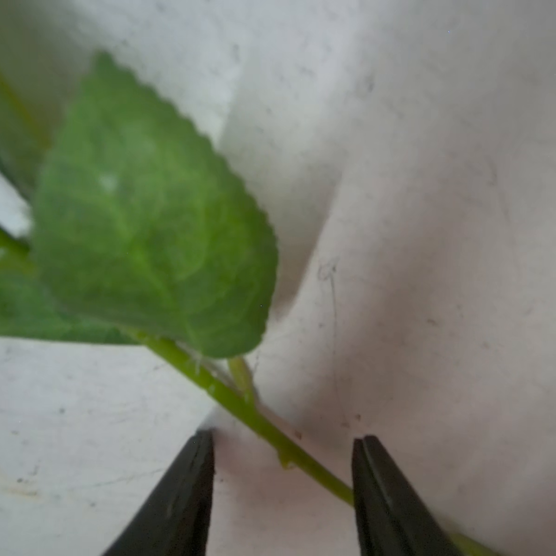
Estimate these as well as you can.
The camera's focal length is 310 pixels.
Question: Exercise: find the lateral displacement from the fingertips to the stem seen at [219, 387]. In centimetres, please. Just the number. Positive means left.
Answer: +2.0

